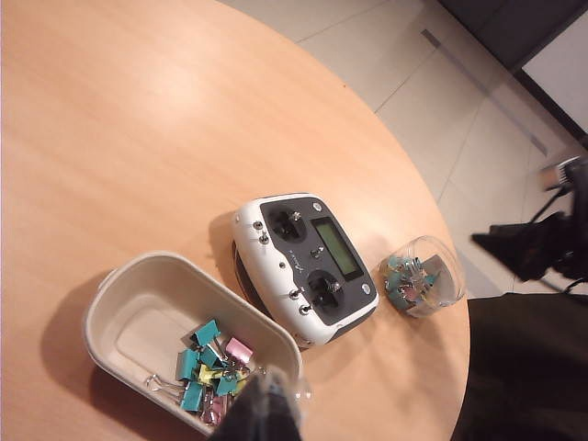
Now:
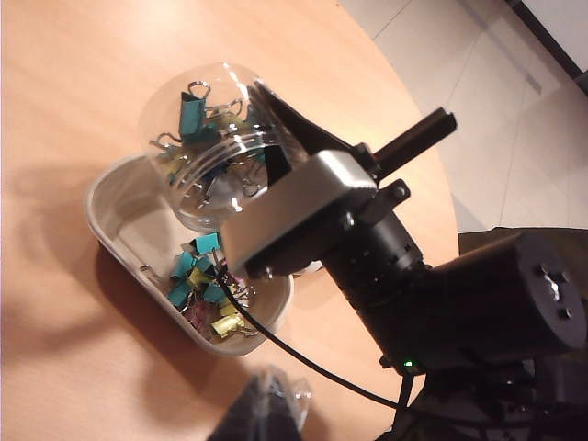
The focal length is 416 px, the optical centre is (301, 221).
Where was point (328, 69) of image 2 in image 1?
[336, 144]
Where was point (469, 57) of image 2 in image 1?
[474, 121]
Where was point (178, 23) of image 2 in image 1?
[199, 109]
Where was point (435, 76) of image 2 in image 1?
[440, 140]
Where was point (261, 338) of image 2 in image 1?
hidden
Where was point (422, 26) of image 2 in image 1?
[426, 94]
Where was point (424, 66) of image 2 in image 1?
[429, 131]
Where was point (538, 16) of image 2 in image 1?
[539, 82]
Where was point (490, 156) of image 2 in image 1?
[500, 216]
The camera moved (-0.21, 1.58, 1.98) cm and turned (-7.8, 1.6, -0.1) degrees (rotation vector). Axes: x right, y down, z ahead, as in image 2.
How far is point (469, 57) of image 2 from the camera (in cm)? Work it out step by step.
Match in image 1: (474, 121)
Lens distortion: small
Without the rotation = (474, 121) rotated by (7.8, -1.6, 0.1) degrees = (468, 61)
Shift in y = 61 - 57 = 4 px, too small to triangulate
Estimated depth ≈ 298.0 cm
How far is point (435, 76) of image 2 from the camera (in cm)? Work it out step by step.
Match in image 1: (440, 140)
Lens distortion: small
Without the rotation = (440, 140) rotated by (7.8, -1.6, 0.1) degrees = (432, 81)
Shift in y = 81 - 76 = 5 px, too small to triangulate
Estimated depth ≈ 255.6 cm
